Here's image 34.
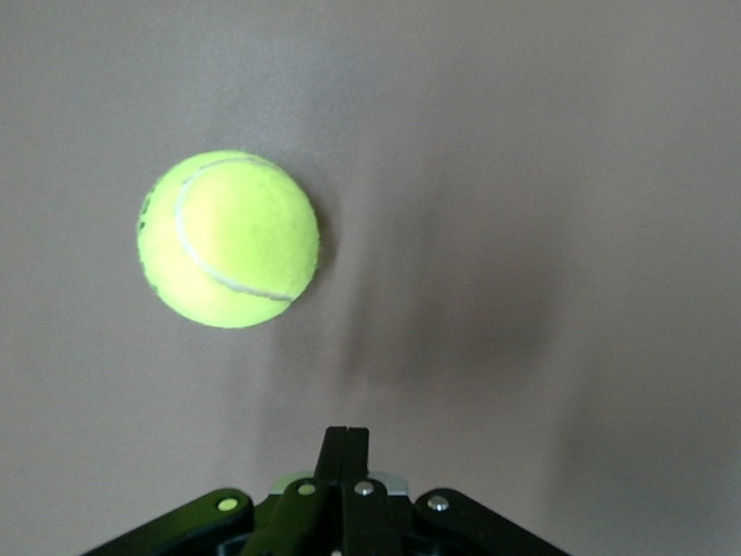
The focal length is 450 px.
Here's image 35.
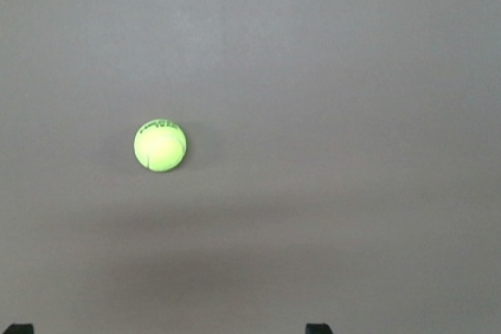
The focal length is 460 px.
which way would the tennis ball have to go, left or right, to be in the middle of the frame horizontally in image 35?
Right
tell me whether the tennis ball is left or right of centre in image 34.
Left
